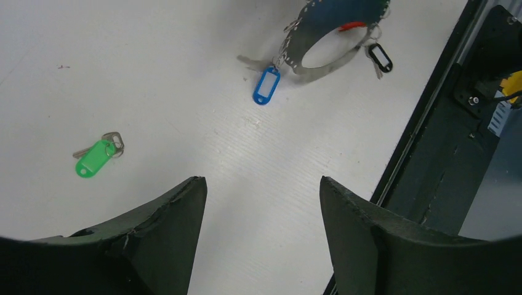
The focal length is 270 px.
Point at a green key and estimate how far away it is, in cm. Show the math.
Location: (102, 150)
Edge pixels: (79, 175), (111, 141)
Size in pixels = √((111 - 79)² + (175 - 141)²) = 47 px
Physical size ≈ 5.0 cm
Depth = focal length × physical size / size in pixels = 270 × 5.0 / 47 = 28.7 cm
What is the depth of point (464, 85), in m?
0.421
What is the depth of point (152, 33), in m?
0.322
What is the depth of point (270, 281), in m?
0.334
